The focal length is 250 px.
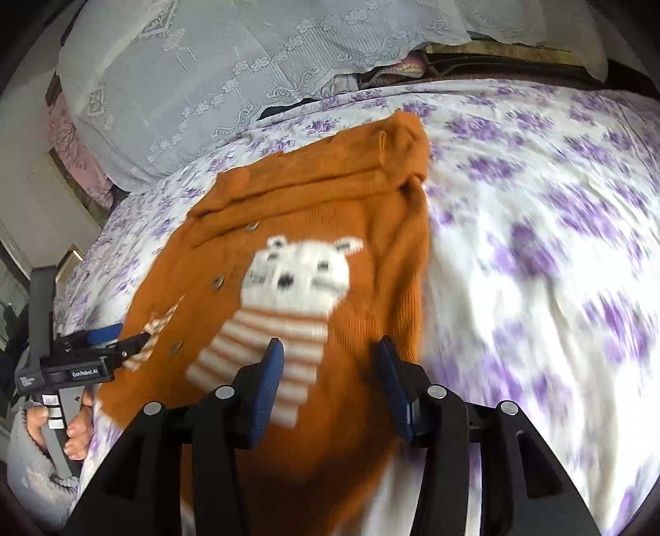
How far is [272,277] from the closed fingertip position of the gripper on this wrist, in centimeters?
5.9

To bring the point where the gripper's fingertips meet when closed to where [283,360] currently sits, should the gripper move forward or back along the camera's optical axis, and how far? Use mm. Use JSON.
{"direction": "back", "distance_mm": 20}

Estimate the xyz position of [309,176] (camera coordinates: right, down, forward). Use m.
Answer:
(-0.022, -0.106, 0.242)

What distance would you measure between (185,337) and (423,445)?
0.15 metres

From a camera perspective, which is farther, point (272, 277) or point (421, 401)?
point (272, 277)

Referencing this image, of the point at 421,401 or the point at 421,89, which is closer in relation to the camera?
the point at 421,401

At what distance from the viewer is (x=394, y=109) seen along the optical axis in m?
0.29

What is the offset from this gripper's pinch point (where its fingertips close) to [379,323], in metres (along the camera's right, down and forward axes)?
(0.021, -0.016, -0.012)

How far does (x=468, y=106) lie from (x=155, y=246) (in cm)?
49.4

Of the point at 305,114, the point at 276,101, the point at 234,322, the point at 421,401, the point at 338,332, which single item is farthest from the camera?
the point at 276,101

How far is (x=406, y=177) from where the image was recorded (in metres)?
0.18

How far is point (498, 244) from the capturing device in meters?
0.12

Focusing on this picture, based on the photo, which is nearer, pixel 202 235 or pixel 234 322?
pixel 234 322

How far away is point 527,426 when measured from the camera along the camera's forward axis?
0.166 feet

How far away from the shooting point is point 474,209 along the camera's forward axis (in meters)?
0.15

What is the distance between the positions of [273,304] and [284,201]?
12.0 centimetres

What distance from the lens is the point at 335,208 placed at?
19.0cm

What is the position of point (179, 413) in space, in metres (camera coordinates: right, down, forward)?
(-0.052, 0.045, 0.066)

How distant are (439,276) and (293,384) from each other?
0.294ft

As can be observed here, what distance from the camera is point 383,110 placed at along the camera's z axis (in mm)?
300

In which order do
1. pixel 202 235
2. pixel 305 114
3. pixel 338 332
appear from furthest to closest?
pixel 305 114 > pixel 202 235 > pixel 338 332

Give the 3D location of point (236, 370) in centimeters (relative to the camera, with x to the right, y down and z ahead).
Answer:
(-4.8, 4.5, 11.5)

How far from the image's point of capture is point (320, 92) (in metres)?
0.50

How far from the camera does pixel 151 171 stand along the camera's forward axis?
73.8cm

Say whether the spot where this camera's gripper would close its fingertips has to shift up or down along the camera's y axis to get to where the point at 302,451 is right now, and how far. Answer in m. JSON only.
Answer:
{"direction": "down", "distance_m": 0.033}

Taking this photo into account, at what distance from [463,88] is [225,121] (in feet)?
2.10
